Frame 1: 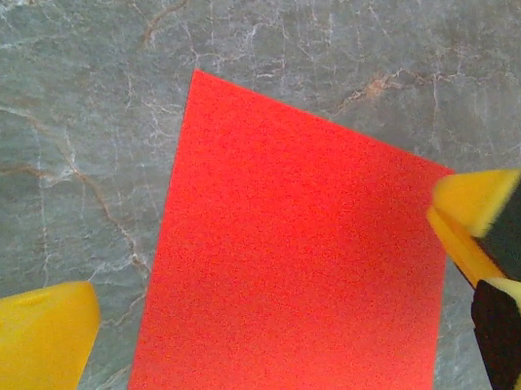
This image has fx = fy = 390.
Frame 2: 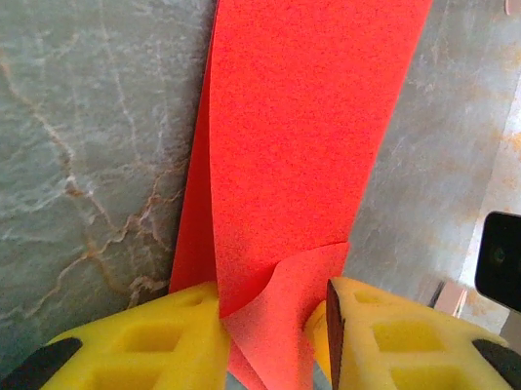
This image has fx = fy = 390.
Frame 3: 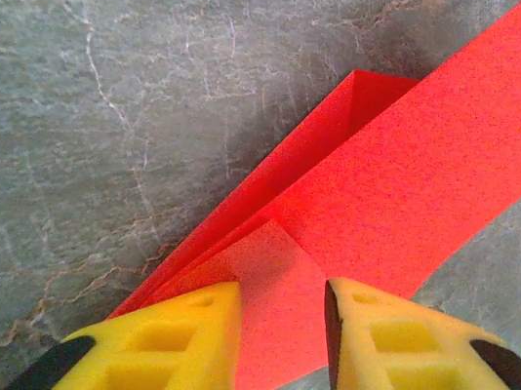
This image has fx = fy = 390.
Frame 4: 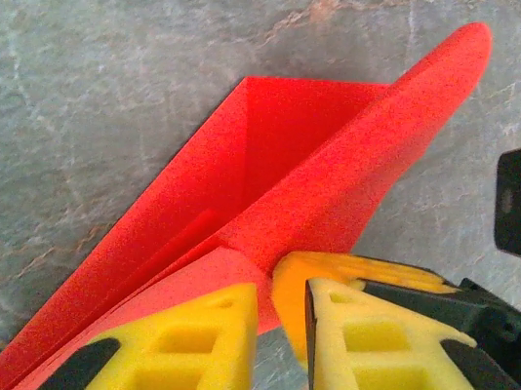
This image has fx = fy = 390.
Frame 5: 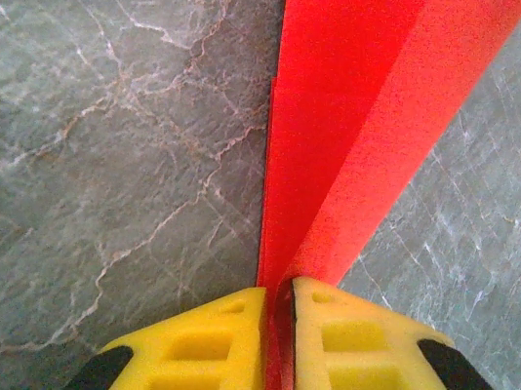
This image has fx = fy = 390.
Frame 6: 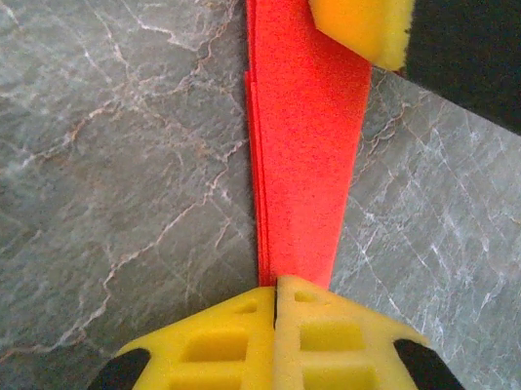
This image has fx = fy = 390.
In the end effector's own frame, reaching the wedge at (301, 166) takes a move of 0.005m to the right, 0.027m up and 0.019m forward.
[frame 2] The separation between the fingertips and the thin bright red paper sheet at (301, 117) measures 0.048m.
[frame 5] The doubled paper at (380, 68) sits 0.068m from the gripper's fingertips.
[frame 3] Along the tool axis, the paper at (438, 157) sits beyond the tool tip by 0.038m.
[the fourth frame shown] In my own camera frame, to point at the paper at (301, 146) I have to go up.
